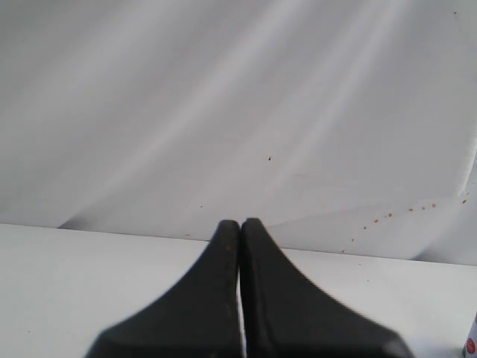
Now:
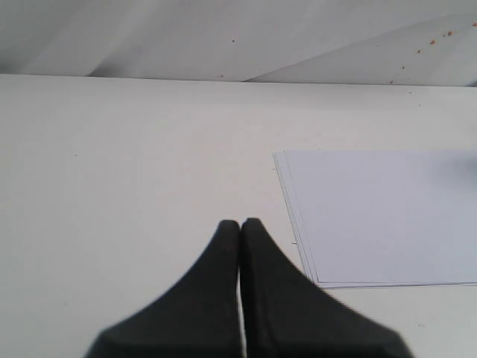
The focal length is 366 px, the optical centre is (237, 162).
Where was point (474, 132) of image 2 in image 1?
[416, 316]
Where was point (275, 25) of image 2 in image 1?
[240, 197]
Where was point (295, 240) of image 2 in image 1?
out of view
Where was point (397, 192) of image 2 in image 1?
out of view
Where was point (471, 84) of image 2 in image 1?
[413, 258]
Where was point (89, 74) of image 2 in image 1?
[60, 225]
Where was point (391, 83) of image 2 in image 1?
[343, 252]
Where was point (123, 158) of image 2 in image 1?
[77, 336]
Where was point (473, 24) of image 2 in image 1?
[410, 209]
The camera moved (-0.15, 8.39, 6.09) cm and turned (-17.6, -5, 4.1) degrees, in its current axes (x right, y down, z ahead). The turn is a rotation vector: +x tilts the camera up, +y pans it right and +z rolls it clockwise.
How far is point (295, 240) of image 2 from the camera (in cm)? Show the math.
Same point in image 1: out of view, so can't triangulate
Depth ≈ 37.0 cm
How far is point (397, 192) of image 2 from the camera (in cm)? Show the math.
Same point in image 1: out of view, so can't triangulate
Depth ≈ 43.6 cm
